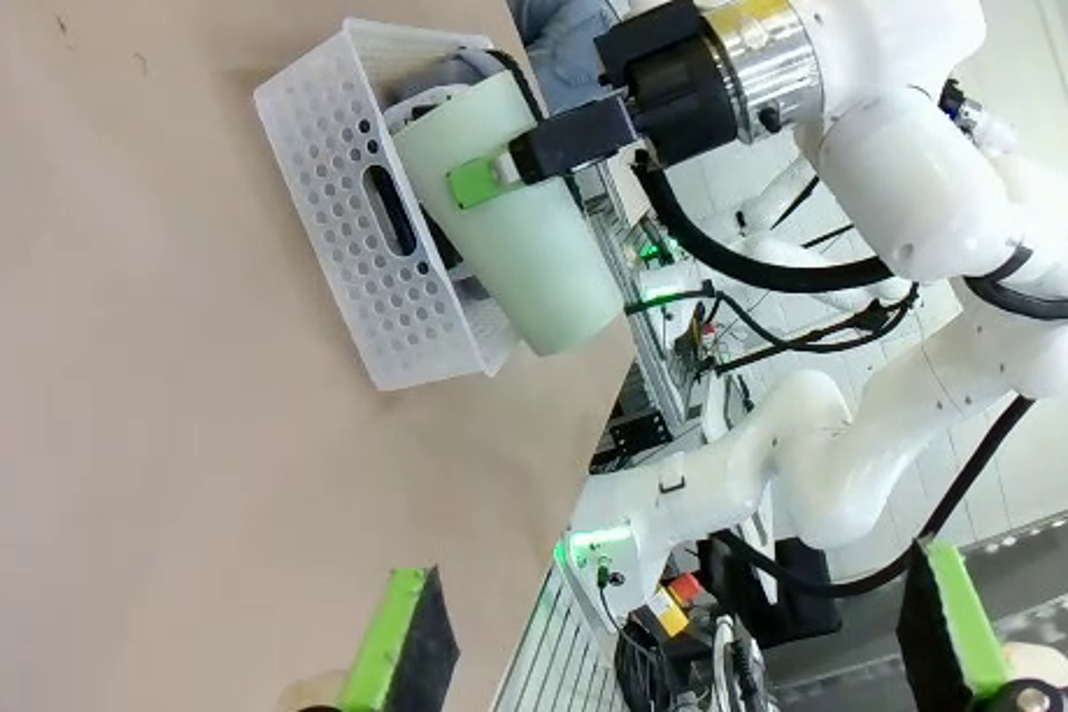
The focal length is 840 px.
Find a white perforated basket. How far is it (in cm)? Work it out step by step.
Pixel: (417, 329)
Edges: (368, 22), (399, 386)
Span in the image = sqrt((399 - 368)^2 + (386 - 22)^2) = 365 px
Actual span ≈ 21.3 cm
Depth = focal length * actual span / span in the image = 840 * 21.3 / 365 = 49.0 cm
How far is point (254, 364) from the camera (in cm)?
38.1
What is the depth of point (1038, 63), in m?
3.146
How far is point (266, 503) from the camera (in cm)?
35.7
